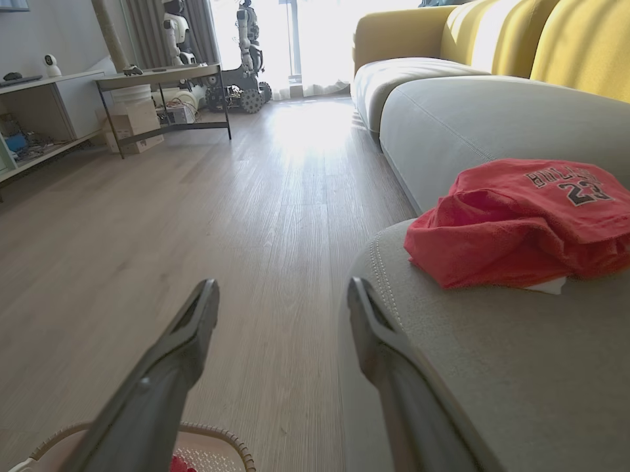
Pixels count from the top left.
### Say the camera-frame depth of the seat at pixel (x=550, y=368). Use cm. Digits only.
23.5

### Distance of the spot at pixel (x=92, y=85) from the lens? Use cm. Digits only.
189.5

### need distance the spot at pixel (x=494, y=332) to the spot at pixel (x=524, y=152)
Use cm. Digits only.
47.3

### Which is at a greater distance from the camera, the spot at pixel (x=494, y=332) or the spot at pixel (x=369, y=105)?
spot at pixel (x=369, y=105)

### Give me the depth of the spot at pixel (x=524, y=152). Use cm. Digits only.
61.3

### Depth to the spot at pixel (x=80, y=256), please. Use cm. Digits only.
103.5

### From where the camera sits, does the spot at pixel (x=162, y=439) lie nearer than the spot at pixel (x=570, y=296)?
Yep.

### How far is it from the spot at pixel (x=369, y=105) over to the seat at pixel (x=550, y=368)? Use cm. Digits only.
169.4

